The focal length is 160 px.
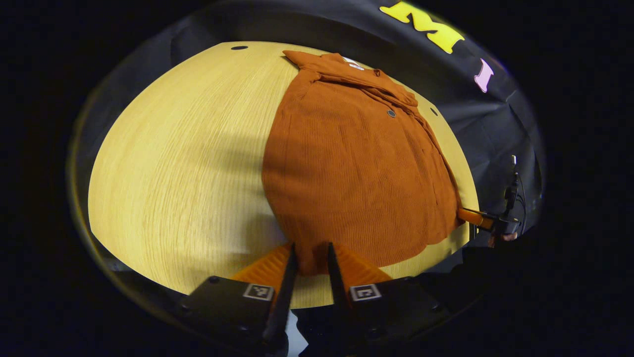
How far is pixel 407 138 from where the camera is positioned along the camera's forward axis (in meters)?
0.241

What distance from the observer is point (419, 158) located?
230mm

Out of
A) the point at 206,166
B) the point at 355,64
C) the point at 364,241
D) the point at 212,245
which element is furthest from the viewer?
the point at 355,64

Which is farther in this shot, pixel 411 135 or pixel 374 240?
pixel 411 135

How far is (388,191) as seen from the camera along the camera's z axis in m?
0.178

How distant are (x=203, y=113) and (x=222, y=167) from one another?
9.3 centimetres

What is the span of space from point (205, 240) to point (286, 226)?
2.87 inches

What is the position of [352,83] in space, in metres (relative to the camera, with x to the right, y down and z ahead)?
(0.071, -0.217, 0.246)

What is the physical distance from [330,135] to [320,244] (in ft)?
0.445

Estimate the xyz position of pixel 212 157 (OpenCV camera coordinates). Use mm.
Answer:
(-99, -26, 126)

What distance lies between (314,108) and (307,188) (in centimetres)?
12.7

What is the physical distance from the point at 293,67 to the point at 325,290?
40.5 cm

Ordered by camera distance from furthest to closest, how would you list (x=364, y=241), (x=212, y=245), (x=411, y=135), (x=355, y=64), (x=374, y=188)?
(x=355, y=64), (x=411, y=135), (x=374, y=188), (x=364, y=241), (x=212, y=245)

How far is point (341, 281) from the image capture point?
7.8cm

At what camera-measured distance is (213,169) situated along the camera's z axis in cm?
12.3

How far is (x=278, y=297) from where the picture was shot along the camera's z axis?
60mm

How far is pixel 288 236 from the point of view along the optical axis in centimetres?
12.5

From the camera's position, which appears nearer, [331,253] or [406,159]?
[331,253]

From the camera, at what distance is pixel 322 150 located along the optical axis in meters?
0.168

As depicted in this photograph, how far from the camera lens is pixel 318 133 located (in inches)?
6.95

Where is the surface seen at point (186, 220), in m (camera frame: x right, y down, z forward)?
(-0.110, 0.038, 0.097)

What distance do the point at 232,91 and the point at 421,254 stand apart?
37.3cm

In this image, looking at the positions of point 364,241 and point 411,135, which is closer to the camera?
point 364,241
